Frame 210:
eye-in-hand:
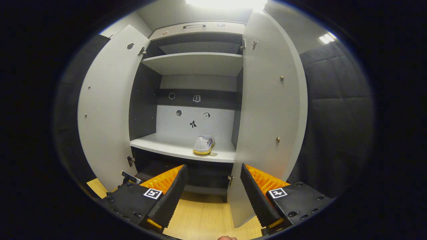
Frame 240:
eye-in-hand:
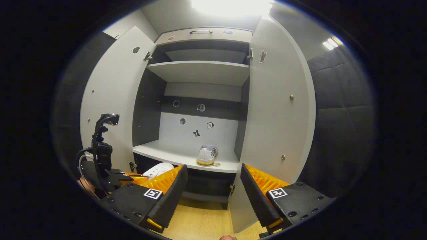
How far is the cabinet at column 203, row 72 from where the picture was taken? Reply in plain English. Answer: The distance between the lens and the cabinet at column 203, row 72 is 464 millimetres.
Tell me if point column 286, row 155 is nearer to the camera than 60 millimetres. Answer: Nope
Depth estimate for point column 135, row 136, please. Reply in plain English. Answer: Point column 135, row 136 is at a depth of 399 millimetres.
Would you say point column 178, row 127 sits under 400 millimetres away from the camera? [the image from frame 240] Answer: Nope
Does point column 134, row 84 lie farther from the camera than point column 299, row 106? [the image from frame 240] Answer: Yep
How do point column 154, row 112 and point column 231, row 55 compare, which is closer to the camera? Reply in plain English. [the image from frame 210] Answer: Out of point column 154, row 112 and point column 231, row 55, closest to the camera is point column 231, row 55.
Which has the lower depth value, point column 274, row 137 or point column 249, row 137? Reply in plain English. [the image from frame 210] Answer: In the comparison between point column 274, row 137 and point column 249, row 137, the closer to the camera is point column 274, row 137.
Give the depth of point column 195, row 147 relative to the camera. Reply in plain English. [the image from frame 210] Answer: Relative to the camera, point column 195, row 147 sits at a depth of 392 millimetres.
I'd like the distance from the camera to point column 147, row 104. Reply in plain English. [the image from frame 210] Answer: The estimated depth of point column 147, row 104 from the camera is 500 millimetres.
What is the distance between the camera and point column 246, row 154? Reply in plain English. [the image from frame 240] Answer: The range from the camera to point column 246, row 154 is 293 millimetres.
